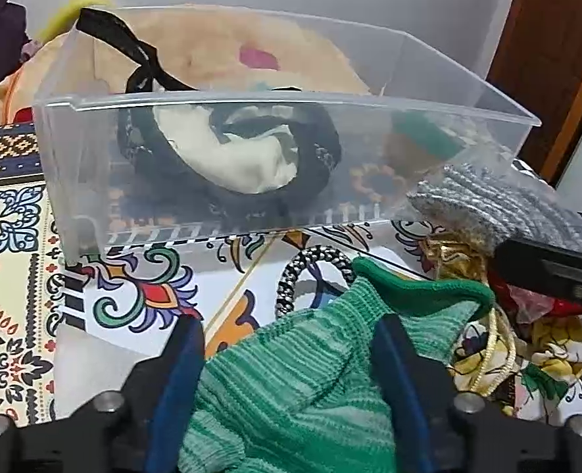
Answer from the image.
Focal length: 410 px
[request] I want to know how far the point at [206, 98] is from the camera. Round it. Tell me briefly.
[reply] It's 0.13 m away.
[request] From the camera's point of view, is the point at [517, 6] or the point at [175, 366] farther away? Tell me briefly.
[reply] That's the point at [517, 6].
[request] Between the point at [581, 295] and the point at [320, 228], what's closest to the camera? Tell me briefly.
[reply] The point at [581, 295], I think.
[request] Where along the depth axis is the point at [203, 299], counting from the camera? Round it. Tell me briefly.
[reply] Roughly 0.16 m from the viewpoint.
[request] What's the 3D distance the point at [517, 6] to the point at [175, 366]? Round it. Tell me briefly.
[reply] My estimate is 2.53 m.
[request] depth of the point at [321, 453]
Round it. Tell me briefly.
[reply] Close to 0.09 m.
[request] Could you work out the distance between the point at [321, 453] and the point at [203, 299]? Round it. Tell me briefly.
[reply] About 0.09 m apart.
